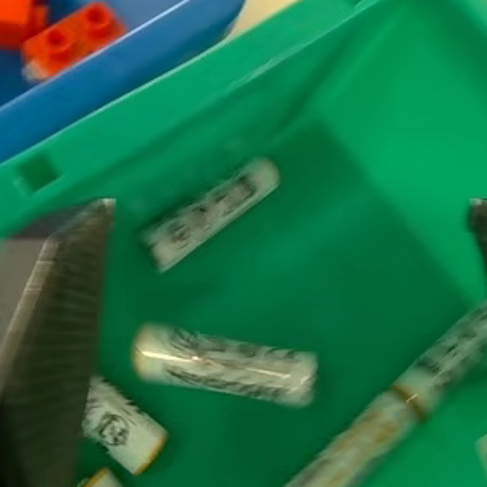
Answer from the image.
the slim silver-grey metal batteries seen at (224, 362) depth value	19.5cm
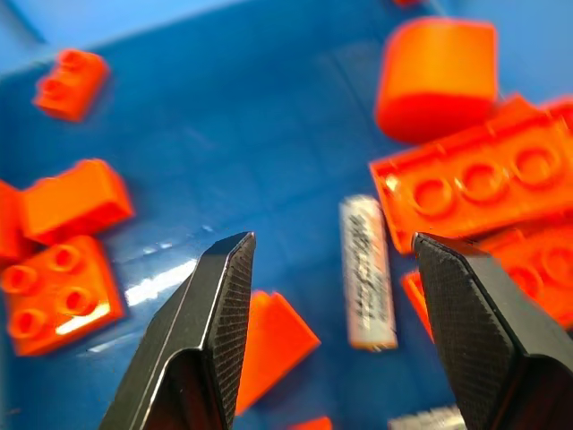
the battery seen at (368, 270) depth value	11.7cm
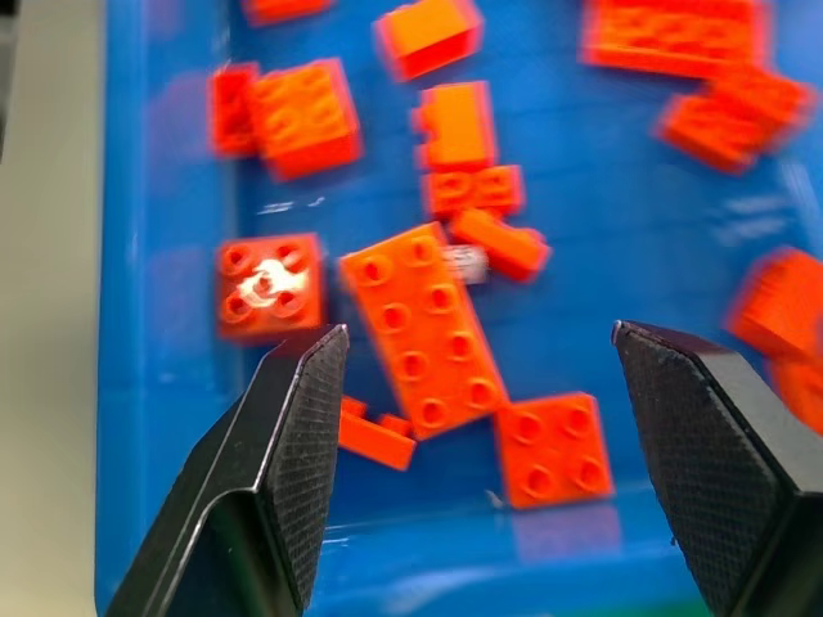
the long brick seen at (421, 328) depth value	15.0cm
